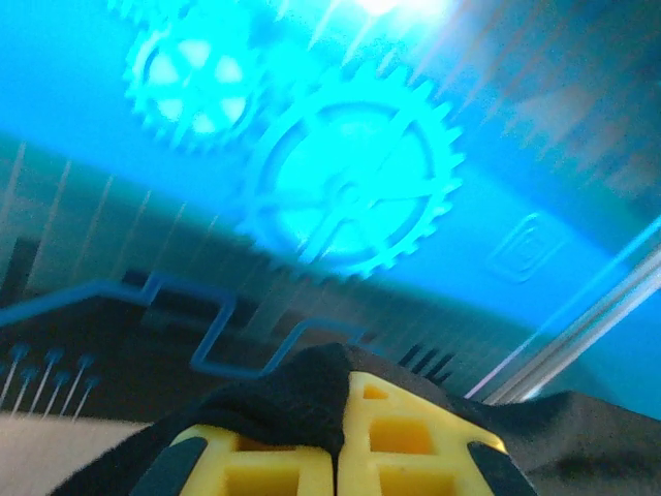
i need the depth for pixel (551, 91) 48 cm
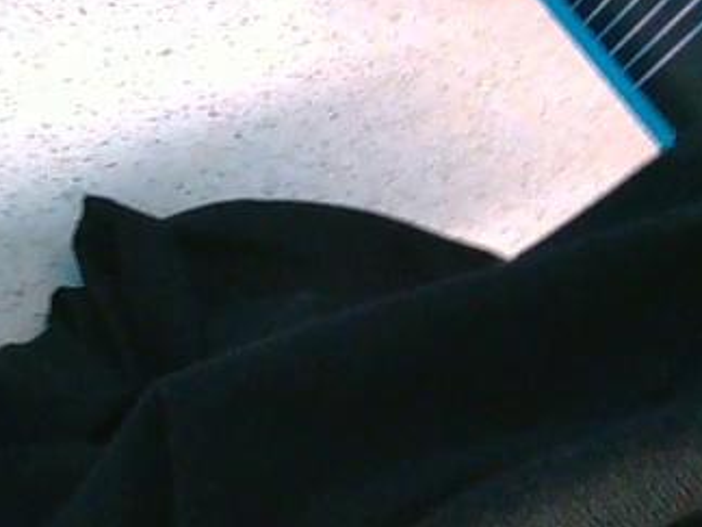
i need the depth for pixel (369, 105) 52 cm
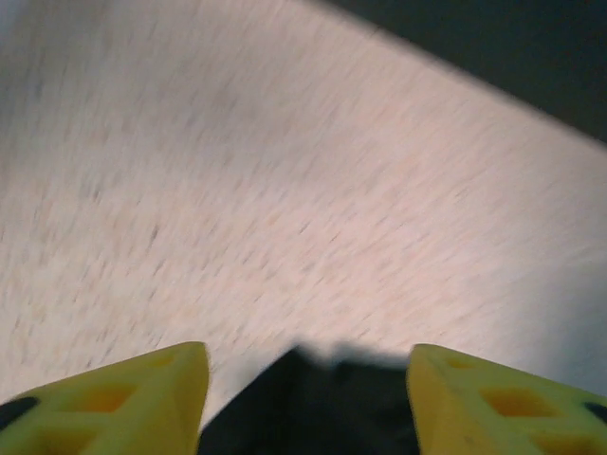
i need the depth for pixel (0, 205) 18 cm
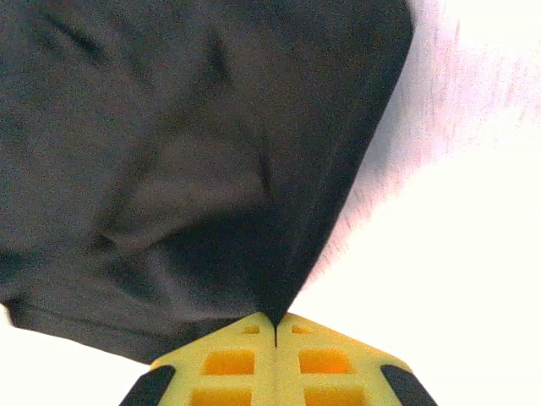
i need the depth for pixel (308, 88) 19 cm
